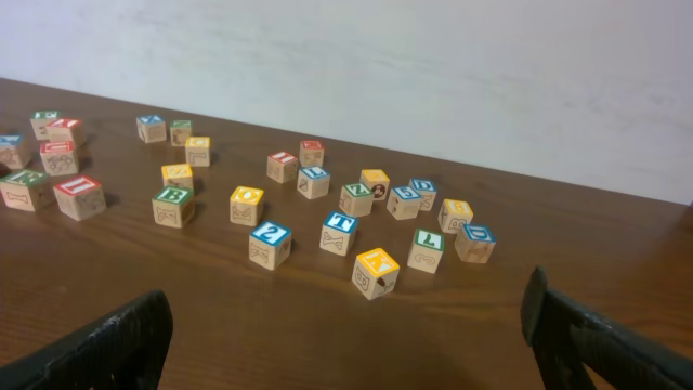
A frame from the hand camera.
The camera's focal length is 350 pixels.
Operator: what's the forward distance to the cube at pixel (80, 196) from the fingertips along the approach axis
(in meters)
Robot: Along the tool axis, the cube at pixel (80, 196) sits beyond the tool tip by 0.236 m.
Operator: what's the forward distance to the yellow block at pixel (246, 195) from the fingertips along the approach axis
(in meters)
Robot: Along the tool axis, the yellow block at pixel (246, 195) sits beyond the tool tip by 0.270 m.
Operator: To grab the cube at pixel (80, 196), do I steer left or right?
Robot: The cube at pixel (80, 196) lies to the gripper's left.
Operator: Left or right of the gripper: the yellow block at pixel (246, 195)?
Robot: To reach the yellow block at pixel (246, 195), the hand has to go left.
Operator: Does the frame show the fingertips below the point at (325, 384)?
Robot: No.
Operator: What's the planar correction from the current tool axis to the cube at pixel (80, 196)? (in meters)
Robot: To line the gripper up with the cube at pixel (80, 196) in its own frame, it should move 0.260 m to the left and 0.074 m down.
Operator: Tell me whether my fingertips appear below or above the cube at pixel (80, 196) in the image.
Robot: In the image, the fingertips are below the cube at pixel (80, 196).
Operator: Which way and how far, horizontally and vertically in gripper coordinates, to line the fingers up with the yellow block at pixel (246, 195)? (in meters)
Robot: The sideways and vertical offset from the gripper's axis to the yellow block at pixel (246, 195) is 0.106 m to the left and 0.087 m down.
